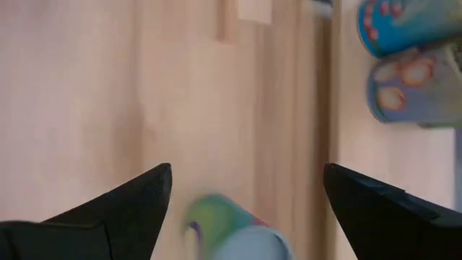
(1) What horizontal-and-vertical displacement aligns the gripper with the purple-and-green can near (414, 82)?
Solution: Move the gripper 14.7 cm to the right and 2.5 cm up.
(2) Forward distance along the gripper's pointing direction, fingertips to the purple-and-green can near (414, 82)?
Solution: 10.5 cm along the approach axis.
